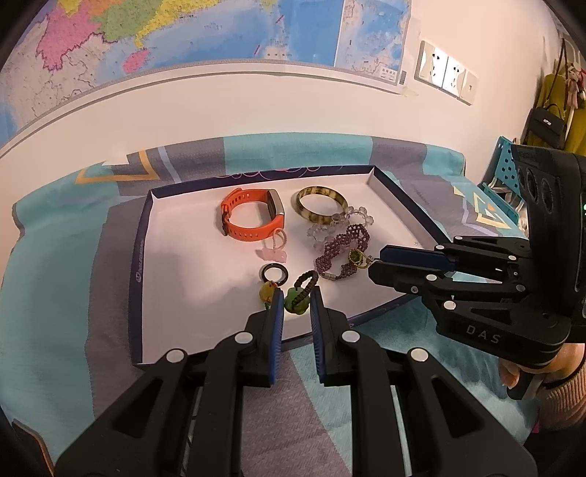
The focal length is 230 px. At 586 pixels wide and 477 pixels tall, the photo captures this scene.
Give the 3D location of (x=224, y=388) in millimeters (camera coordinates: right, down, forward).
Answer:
(-21, 44, 53)

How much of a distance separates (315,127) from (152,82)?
254 millimetres

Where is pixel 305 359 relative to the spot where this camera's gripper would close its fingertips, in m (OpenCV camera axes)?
(0.007, 0.051, 0.012)

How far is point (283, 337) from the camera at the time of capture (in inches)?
5.95

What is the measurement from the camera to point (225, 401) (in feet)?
0.156

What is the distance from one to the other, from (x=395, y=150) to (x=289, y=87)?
242 mm

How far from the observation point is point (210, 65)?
20.9 cm

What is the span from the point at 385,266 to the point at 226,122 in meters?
0.271

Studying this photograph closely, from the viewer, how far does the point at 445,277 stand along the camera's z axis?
118mm

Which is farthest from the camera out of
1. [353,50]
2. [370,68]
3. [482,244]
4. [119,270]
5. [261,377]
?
[370,68]

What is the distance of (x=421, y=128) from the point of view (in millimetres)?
394

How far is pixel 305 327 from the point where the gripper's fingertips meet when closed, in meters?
0.044

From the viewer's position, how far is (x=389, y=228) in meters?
0.252

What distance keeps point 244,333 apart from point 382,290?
0.147 metres

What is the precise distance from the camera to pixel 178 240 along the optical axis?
0.653 feet

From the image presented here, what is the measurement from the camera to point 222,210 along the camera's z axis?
0.699ft

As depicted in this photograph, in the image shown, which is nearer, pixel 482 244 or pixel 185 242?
pixel 482 244

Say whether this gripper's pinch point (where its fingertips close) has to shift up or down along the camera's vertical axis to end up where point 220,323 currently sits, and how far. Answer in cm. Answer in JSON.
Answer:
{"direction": "down", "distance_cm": 2.9}

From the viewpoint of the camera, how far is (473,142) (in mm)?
485

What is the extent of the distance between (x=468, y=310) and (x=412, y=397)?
0.060m

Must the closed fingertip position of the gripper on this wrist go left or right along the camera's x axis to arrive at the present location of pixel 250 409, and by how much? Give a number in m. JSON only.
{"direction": "left", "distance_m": 0.029}

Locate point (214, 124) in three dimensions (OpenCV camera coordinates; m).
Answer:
(-0.112, -0.154, 0.270)

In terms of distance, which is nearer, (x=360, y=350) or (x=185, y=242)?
(x=360, y=350)

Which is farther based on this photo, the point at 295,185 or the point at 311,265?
the point at 295,185

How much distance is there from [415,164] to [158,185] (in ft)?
1.624

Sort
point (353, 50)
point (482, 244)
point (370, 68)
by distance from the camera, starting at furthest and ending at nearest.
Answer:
point (370, 68)
point (353, 50)
point (482, 244)

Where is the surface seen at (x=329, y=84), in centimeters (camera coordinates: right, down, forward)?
(5.2, -22.9, 28.2)
